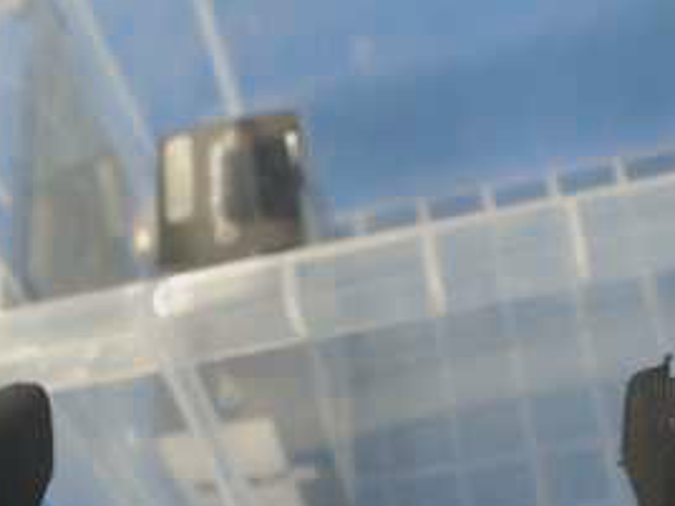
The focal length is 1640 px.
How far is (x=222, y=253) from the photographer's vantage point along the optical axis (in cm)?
49.3

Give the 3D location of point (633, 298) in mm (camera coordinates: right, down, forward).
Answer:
(68, 11, 382)

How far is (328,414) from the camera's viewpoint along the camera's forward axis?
1.291 ft

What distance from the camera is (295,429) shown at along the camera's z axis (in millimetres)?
389

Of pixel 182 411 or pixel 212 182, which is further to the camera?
pixel 212 182

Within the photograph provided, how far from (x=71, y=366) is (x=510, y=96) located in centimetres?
26.4

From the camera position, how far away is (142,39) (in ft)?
1.693

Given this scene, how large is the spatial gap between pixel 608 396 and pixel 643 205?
0.087 meters

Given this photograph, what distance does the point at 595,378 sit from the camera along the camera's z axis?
40.1 cm

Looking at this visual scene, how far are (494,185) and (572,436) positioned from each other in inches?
6.24

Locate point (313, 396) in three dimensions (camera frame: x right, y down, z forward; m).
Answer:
(-0.006, 0.034, 0.386)

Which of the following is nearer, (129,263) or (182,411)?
(182,411)

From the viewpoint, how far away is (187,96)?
0.537 m

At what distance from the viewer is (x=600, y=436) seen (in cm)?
41.6

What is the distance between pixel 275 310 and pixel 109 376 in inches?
1.51

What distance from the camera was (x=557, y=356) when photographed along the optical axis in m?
0.395

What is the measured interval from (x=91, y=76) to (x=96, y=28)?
0.051 feet

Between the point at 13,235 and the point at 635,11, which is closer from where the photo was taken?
the point at 13,235

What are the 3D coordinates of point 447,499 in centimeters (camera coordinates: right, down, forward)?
(2.9, 6.5, 42.6)

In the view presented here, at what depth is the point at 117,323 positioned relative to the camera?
338mm

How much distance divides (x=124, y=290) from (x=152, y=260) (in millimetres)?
165
